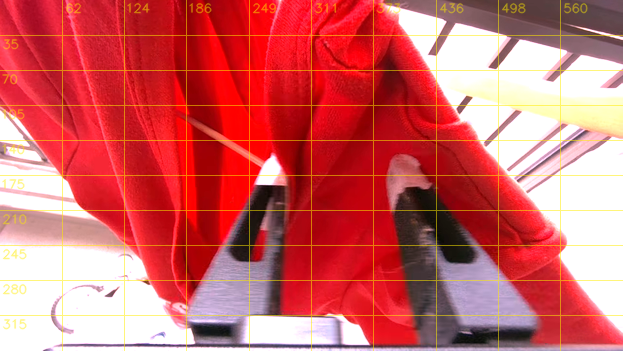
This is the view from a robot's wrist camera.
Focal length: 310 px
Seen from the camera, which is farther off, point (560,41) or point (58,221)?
It would be point (58,221).
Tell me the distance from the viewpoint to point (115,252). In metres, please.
Roughly 1.199 metres.
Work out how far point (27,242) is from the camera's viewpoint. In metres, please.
Close to 1.177 metres.
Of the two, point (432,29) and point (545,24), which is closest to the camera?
point (545,24)
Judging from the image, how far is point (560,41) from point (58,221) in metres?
Roughly 1.642 metres.
